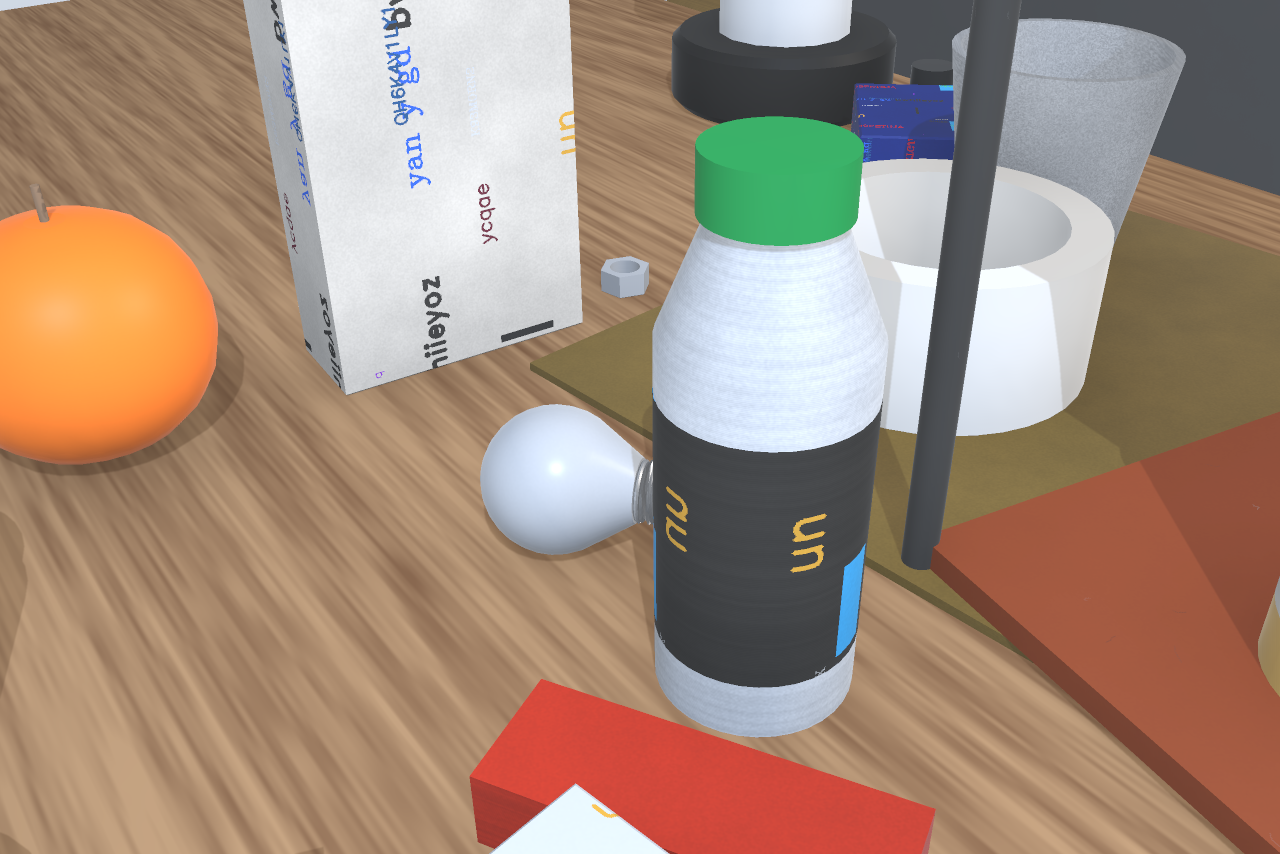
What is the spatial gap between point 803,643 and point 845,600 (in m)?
0.01

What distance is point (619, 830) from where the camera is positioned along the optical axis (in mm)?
205

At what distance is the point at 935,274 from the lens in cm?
34.5

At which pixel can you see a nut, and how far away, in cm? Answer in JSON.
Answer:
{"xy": [625, 277], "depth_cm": 44.4}

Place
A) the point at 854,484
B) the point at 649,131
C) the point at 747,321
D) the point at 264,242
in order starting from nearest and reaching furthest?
1. the point at 747,321
2. the point at 854,484
3. the point at 264,242
4. the point at 649,131

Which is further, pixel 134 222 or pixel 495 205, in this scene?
pixel 495 205

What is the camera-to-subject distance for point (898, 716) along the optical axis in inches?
10.77

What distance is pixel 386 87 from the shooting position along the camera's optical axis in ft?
1.16

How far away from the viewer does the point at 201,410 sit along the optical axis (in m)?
0.39

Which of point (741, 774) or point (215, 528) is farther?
point (215, 528)

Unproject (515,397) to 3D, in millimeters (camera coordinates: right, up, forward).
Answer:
(-39, 9, 390)

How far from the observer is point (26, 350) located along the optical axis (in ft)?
1.04

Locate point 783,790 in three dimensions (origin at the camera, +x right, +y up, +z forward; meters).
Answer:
(0.027, -0.069, 0.232)

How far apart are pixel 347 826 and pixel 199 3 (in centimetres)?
71.7

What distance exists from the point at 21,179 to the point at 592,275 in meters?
0.28

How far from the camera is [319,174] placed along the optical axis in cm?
35.3

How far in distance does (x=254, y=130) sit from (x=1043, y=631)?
472mm

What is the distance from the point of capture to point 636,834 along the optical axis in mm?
204
